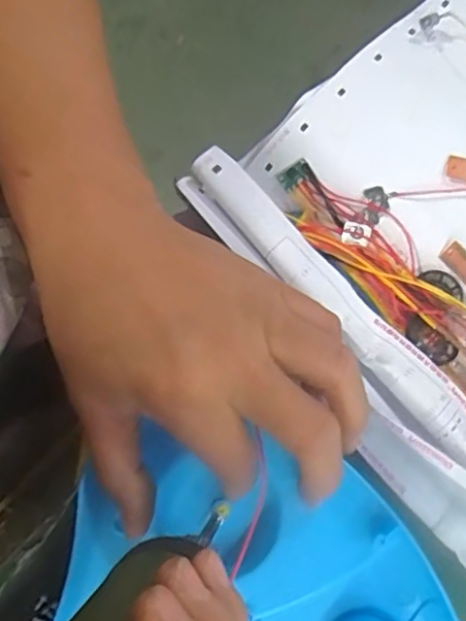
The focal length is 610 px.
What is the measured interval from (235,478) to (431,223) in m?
0.159

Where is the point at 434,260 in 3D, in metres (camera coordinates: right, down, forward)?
(0.101, -0.025, 0.297)

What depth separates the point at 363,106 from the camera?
321mm

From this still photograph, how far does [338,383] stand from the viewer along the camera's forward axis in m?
0.228

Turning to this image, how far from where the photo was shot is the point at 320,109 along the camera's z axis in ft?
1.058

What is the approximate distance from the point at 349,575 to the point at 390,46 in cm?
26.8

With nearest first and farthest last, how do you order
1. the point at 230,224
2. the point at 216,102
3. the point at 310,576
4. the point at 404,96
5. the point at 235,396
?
the point at 235,396 < the point at 310,576 < the point at 230,224 < the point at 404,96 < the point at 216,102

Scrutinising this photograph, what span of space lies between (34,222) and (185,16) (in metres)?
1.134

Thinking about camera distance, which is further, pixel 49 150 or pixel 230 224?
pixel 230 224

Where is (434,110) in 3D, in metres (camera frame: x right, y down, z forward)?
(0.107, -0.105, 0.315)

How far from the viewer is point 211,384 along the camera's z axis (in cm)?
21.9

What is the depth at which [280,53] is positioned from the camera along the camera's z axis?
1.195 meters

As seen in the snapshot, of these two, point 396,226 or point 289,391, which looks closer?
point 289,391

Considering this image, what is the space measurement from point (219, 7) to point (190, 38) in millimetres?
82

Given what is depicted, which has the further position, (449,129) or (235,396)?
(449,129)

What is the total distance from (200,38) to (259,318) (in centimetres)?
113.7

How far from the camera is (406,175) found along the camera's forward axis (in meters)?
0.306

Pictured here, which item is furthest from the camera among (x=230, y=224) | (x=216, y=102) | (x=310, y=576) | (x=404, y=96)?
(x=216, y=102)

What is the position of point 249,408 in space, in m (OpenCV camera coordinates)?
(0.007, 0.036, 0.224)

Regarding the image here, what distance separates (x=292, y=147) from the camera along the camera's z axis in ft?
1.058

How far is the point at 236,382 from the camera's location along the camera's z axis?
22.1 cm

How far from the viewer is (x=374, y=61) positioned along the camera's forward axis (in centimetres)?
32.2

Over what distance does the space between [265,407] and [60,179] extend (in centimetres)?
11.4
